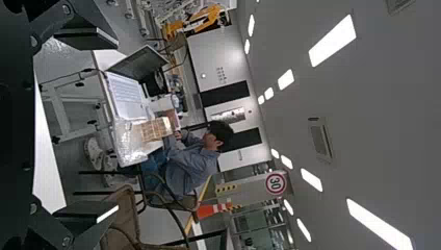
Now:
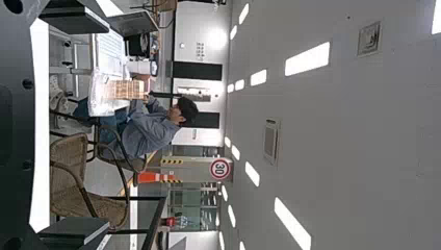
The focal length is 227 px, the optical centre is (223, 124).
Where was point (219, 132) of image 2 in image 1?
[264, 146]
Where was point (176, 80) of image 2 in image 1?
[207, 109]
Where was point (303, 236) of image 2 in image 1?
[397, 238]
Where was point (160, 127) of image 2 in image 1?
[199, 158]
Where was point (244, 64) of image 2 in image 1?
[267, 71]
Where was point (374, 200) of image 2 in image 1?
out of view
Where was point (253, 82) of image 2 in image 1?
[281, 86]
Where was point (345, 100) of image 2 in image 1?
[393, 67]
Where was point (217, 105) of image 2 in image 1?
[254, 120]
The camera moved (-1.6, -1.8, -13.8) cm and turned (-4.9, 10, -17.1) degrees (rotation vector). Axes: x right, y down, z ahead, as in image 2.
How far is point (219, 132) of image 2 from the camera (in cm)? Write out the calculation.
Same point in image 1: (264, 146)
Lens distortion: small
Corrected for the turn = (264, 146) rotated by (4.9, -10, 17.1) degrees = (219, 132)
Disparity in x = 219 - 219 = 0 px, too small to triangulate
Depth ≈ 869.2 cm
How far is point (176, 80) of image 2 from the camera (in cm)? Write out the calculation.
Same point in image 1: (207, 109)
Lens distortion: small
Corrected for the turn = (207, 109) rotated by (4.9, -10, 17.1) degrees = (175, 79)
Disparity in x = 175 - 176 = -1 px, too small to triangulate
Depth ≈ 798.5 cm
